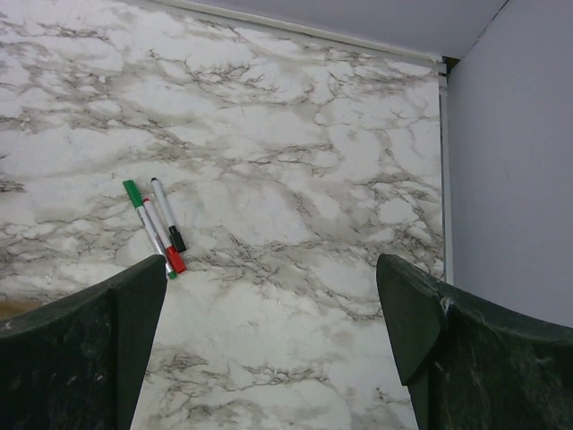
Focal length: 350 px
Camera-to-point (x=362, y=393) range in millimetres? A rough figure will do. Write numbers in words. four hundred seventeen millimetres
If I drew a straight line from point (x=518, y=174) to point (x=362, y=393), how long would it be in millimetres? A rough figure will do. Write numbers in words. three hundred thirty-four millimetres
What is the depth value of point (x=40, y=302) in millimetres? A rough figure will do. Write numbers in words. three hundred ninety-seven millimetres
